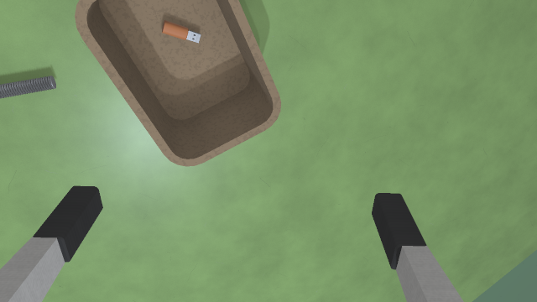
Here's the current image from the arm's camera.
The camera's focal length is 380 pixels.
Prompt: In gripper coordinates, how is the plug offset from the fingertips? Measure in cm. Round it.
Response: 7 to the left / 1 up / 24 forward

Prompt: Tell me the sideways offset of the bolt relative to the end effector. Measure in cm. Round it.
Response: 20 to the left

Prompt: How far does the hand need to go straight ahead to be even with the bin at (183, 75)? Measure in cm. Round it.
Response: 25

Prompt: Does the TCP fall short of the bolt after 30 cm along its heading? Reply YES or NO.
Response: NO

Prompt: In 3D, how far are the fingertips from the spot at (346, 226)? Measure in cm. Round it.
Response: 44

Prompt: By how much should the gripper move forward to bring its tips level with the spot at (392, 190)? Measure in cm. Round it.
Response: 33

Prompt: What's the planar correction from the current tool axis to the spot at (7, 218)? Measure in cm. Round it.
Response: 26 to the left / 17 down

Prompt: what's the forward distance to the spot at (7, 218) from the fingertips along the gripper's pointing direction
Measure in cm. Round it.
Response: 20

